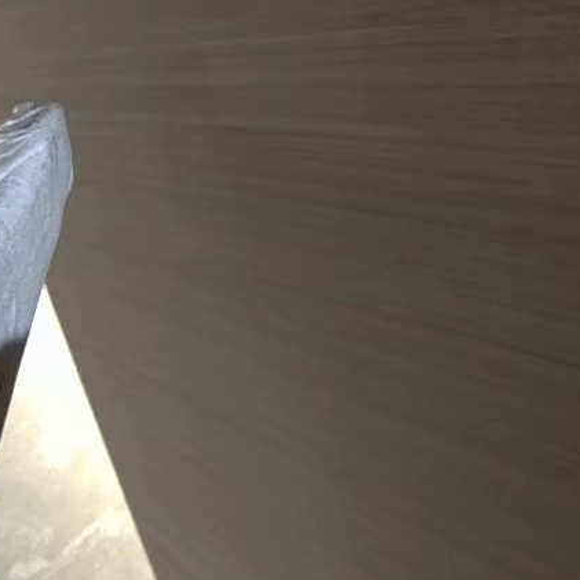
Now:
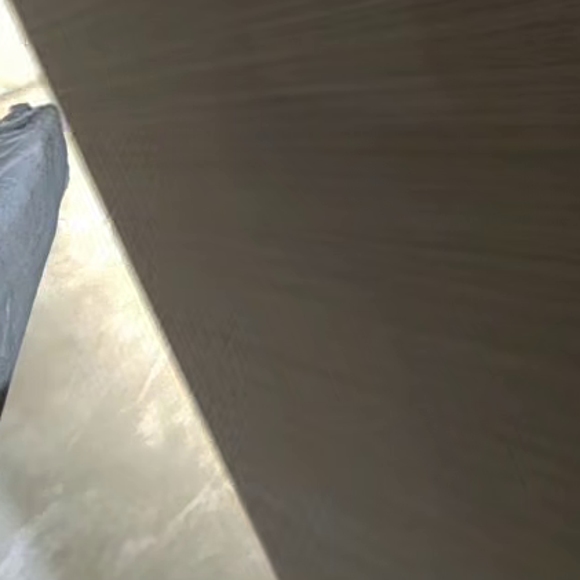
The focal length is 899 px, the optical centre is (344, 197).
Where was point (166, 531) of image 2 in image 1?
[60, 554]
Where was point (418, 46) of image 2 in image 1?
[408, 84]
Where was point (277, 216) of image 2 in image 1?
[216, 254]
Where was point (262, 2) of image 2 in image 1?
[224, 10]
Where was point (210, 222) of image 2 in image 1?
[137, 248]
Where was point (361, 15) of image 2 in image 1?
[343, 40]
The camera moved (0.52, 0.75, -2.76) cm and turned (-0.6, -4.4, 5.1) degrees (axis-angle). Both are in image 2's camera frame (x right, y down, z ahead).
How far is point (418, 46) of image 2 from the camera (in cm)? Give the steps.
Same point in image 1: (408, 84)
Lens distortion: small
Without the rotation = (408, 84) rotated by (0.6, 4.4, -5.1) degrees = (467, 65)
Disparity in x = 467 − 418 = 49 px
Pixels from centre = 467 − 344 = 123 px
Depth = (focal length × move right − pixels from centre × move ahead) ÷ disparity = (899 × 0.52 − 123 × (-2.76)) ÷ 49 = (467.48 − (-339.48)) ÷ 49 = 806.96 ÷ 49 = 16.5 cm
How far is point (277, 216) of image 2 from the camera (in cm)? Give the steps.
Same point in image 1: (216, 254)
Lens distortion: small
Without the rotation = (216, 254) rotated by (0.6, 4.4, -5.1) degrees = (291, 252)
Disparity in y = 252 − 216 = 36 px
Pixels from centre = 252 − 197 = 55 px
Depth = (focal length × move down − pixels from centre × move ahead) ÷ disparity = (899 × 0.75 − 55 × (-2.76)) ÷ 36 = (674.25 − (-151.8)) ÷ 36 = 826.05 ÷ 36 = 22.9 cm
